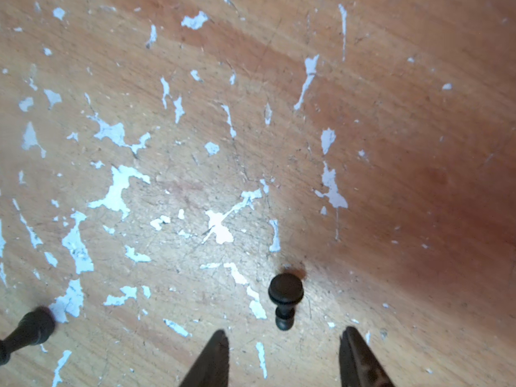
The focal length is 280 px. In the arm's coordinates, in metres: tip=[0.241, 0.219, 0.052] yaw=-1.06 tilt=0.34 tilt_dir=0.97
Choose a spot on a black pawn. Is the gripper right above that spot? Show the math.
Black pawn: at (285, 290)
Spot straight below the gripper: (297, 301)
Gap right in the picture ≈ -0.005 m
Gap up in the picture ≈ 0.003 m
Picture right, in the arm's axes = (cos(yaw), sin(yaw)) = (cos(-1.06), sin(-1.06)) = (0.489, -0.872)
Picture up, in the arm's axes = (-sin(yaw), cos(yaw)) = (0.872, 0.489)
Move = gap right × picture right + gap up × picture up = -0.005 × (0.489, -0.872) + 0.003 × (0.872, 0.489) = (0.000, 0.006) m
Goal = tip + move = (0.241, 0.219) + (0.000, 0.006) = (0.241, 0.225) m
Length of the move = √(0.000² + 0.006²) = 0.006 m
Lined up (within 0.02 m)? 0.006 < 0.02, so yes
